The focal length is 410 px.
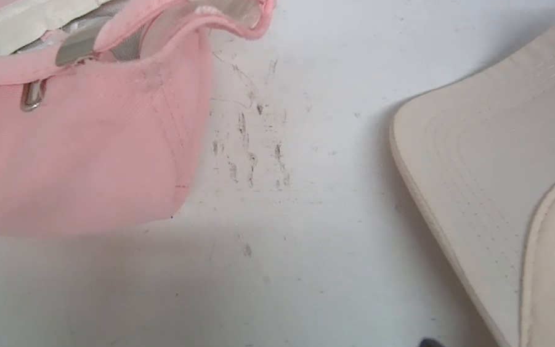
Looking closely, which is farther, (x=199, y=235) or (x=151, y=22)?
(x=199, y=235)

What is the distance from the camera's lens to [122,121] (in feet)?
0.399

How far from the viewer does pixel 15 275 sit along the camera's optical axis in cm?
17.1

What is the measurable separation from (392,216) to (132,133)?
135mm

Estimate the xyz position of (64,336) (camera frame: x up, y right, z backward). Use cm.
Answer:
(-6.2, -8.8, -16.4)

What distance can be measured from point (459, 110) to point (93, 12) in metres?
0.221

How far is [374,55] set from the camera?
0.266 m

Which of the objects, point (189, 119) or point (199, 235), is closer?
point (189, 119)

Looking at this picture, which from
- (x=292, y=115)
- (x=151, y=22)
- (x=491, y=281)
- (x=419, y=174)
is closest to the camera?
(x=151, y=22)

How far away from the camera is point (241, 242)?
19.4 cm

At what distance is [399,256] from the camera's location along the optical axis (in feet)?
0.664

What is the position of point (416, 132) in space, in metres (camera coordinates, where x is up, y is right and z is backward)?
(0.021, 0.069, -0.228)

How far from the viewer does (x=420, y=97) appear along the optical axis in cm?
24.5

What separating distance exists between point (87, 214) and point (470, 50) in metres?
0.246

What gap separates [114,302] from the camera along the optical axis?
0.173 m

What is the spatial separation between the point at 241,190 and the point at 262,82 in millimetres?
70

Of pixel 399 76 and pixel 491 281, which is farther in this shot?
pixel 399 76

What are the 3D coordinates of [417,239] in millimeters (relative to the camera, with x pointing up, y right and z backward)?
(-27, 62, -208)

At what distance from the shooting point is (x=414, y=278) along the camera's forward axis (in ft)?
0.650

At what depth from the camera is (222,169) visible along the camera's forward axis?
0.212 m

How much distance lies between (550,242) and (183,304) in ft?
0.509

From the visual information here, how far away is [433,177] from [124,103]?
15.2 cm

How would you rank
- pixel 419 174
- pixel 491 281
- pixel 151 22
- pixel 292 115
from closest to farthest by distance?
pixel 151 22 → pixel 491 281 → pixel 419 174 → pixel 292 115
